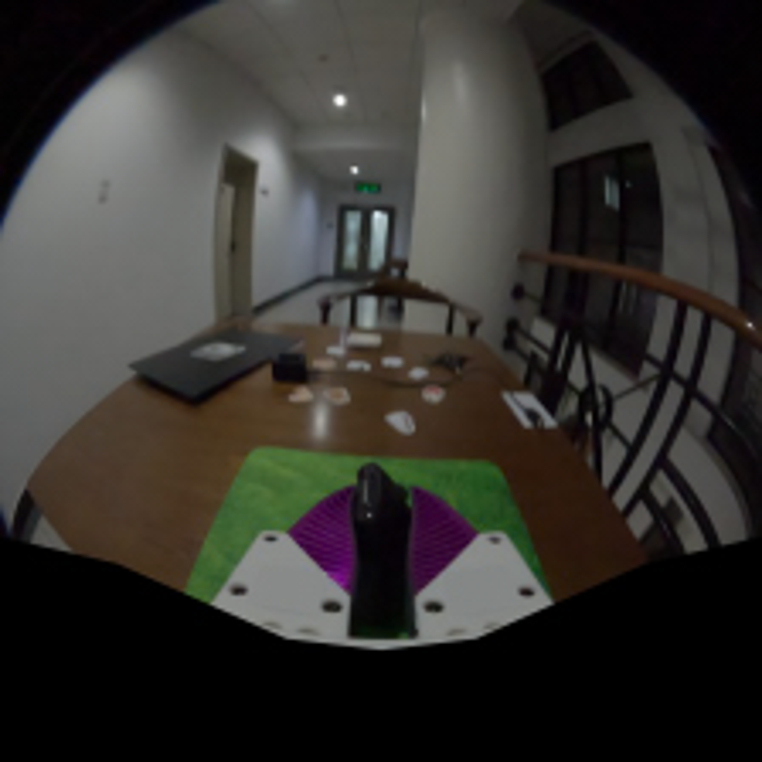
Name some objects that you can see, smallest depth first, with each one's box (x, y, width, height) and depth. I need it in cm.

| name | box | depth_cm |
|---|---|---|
| purple ribbed disc | [289, 486, 65, 106] | 10.3 |
| purple ribbed disc | [408, 486, 68, 109] | 10.4 |
| green mat | [187, 449, 364, 153] | 23.7 |
| white card | [384, 412, 31, 23] | 35.7 |
| white sticker | [289, 388, 24, 17] | 39.4 |
| white sticker | [323, 388, 27, 17] | 40.6 |
| black laptop | [129, 330, 170, 71] | 41.0 |
| small black box | [272, 354, 34, 30] | 42.4 |
| white card | [503, 391, 55, 38] | 43.6 |
| white sticker | [422, 384, 24, 21] | 43.8 |
| wooden chair | [320, 279, 163, 58] | 130.4 |

